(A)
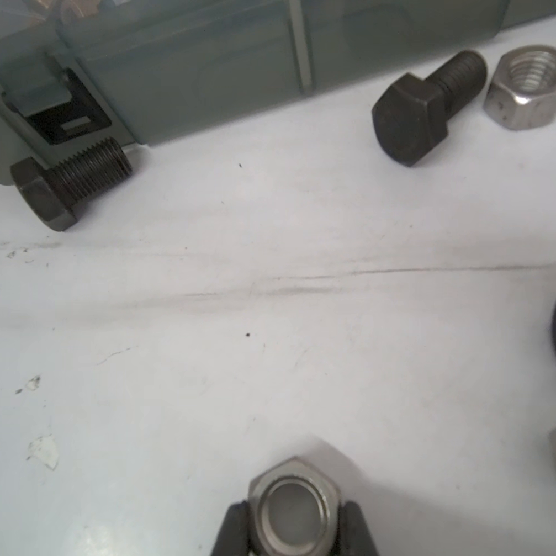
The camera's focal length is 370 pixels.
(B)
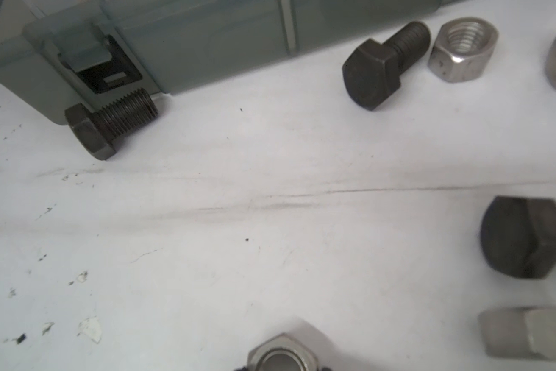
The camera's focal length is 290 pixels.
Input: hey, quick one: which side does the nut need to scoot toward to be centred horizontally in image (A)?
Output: left
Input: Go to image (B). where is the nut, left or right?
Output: right
